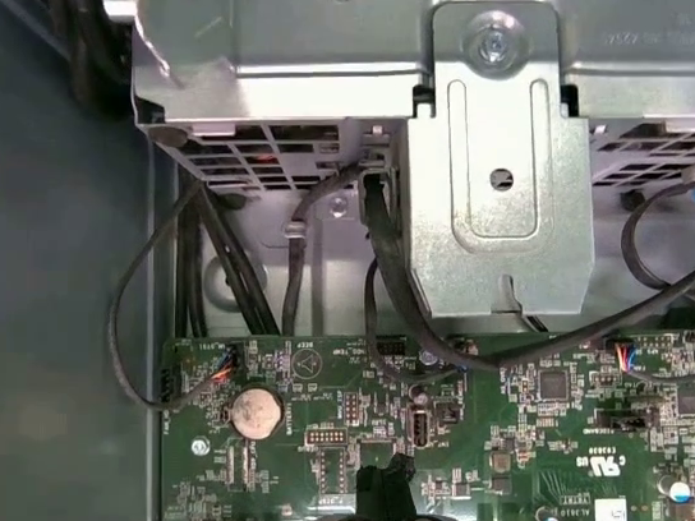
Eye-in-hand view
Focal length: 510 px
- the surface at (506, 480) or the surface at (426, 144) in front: The surface at (426, 144)
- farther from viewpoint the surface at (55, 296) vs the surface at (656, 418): The surface at (656, 418)
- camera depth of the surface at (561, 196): 13.2 cm
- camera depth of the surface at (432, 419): 20.8 cm
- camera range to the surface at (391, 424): 20.7 cm
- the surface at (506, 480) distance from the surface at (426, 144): 14.8 cm
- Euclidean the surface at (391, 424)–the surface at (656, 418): 11.0 cm
